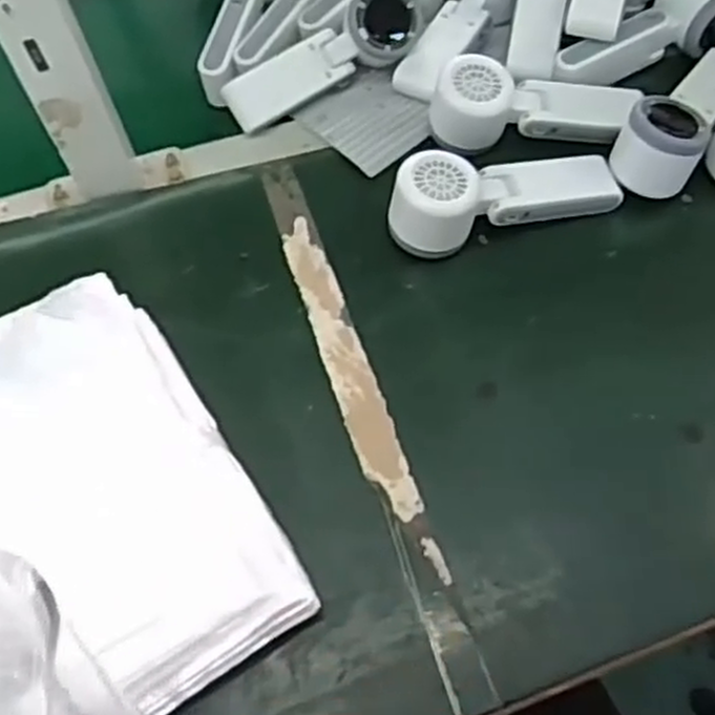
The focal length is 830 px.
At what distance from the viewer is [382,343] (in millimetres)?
561

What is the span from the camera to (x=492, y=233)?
1.949 ft

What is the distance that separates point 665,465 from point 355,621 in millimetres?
210

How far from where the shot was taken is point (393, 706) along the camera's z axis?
1.502 ft

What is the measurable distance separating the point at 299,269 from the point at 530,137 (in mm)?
201

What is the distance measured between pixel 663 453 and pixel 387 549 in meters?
0.182

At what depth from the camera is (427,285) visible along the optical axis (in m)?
0.581

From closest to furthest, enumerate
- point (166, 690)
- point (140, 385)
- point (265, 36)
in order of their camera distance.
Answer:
1. point (166, 690)
2. point (140, 385)
3. point (265, 36)

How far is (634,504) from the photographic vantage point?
50.8cm

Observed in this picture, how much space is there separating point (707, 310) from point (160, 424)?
1.214ft

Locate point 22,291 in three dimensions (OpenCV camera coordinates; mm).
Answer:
(-224, -46, 581)

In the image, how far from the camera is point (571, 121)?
1.965 ft

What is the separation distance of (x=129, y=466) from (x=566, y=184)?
13.55 inches

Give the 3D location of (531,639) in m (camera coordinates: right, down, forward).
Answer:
(0.097, 0.155, 0.467)

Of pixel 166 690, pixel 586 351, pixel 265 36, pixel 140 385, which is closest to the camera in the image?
pixel 166 690

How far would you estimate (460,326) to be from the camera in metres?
0.567

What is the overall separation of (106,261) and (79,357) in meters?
0.096

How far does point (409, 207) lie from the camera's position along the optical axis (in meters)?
0.549

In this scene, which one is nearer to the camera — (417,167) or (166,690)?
(166,690)

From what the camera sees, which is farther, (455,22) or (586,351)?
(455,22)

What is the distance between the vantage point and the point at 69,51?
1.655 feet

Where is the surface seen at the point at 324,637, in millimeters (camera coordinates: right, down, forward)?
(-17, 153, 472)

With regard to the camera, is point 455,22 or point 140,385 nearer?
point 140,385
